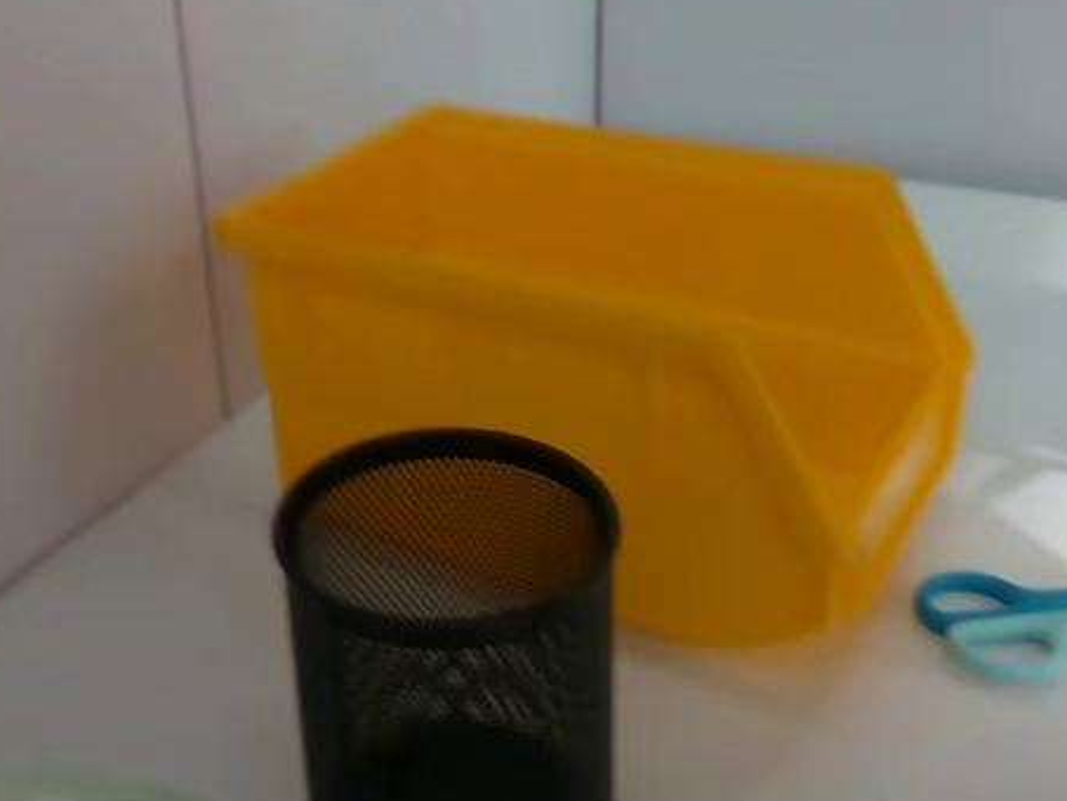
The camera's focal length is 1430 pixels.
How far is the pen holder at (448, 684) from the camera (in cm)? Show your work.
Actual size ≈ 7.5 cm
Edges: (293, 651), (611, 651)
Size in the image = 611 - 293 = 318 px
Depth = focal length × actual size / size in the image = 1430 × 7.5 / 318 = 33.7 cm
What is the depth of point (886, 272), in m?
0.491
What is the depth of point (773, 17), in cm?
83.9
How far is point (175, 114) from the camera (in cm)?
53.9
